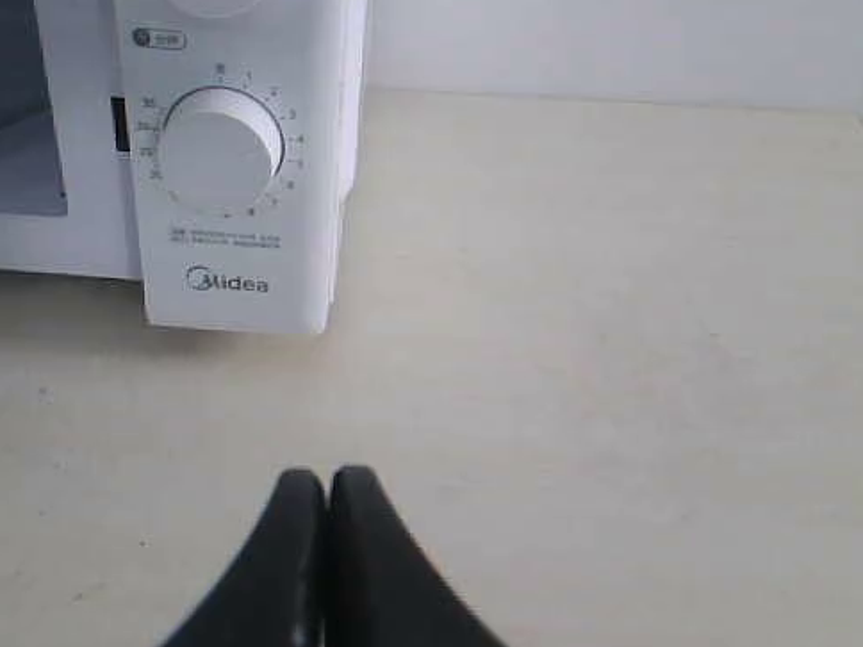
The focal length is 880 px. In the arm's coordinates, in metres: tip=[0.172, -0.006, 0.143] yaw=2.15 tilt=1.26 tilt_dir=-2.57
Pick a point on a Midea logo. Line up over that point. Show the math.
Midea logo: pixel (227, 284)
Going straight down, the gripper lands: below the image
Offset right in the image ≈ -0.040 m
Offset up in the image ≈ 0.220 m
Image right, in the arm's axes = (cos(yaw), sin(yaw)) = (cos(2.15), sin(2.15)) = (-0.547, 0.837)
Image up, in the arm's axes = (-sin(yaw), cos(yaw)) = (-0.837, -0.547)
Move = offset right · image right + offset up · image up = -0.040 · (-0.547, 0.837) + 0.220 · (-0.837, -0.547) = (-0.162, -0.154) m
New position = tip + move = (0.172, -0.006) + (-0.162, -0.154) = (0.010, -0.160) m
Length of the move = √((-0.162)² + (-0.154)²) = 0.224 m
Already lined up (within 0.02 m)? 0.224 ≥ 0.02, so no
